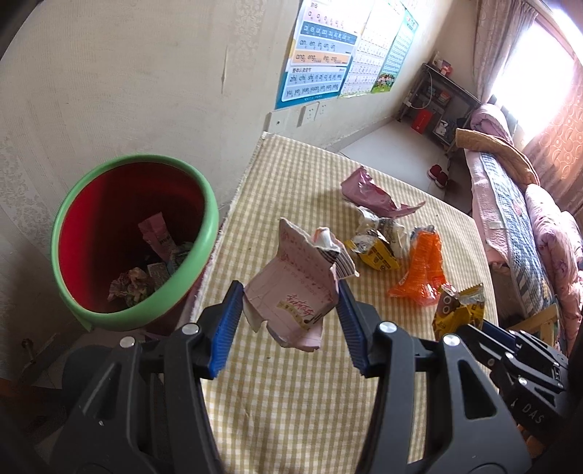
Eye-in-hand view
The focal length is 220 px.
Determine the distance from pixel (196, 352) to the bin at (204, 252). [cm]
14.8 cm

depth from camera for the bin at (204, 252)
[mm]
205 mm

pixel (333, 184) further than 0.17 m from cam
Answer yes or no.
yes

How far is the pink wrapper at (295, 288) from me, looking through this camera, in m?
0.111 m

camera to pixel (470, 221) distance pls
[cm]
42.7 cm

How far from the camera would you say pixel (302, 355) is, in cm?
20.3 cm

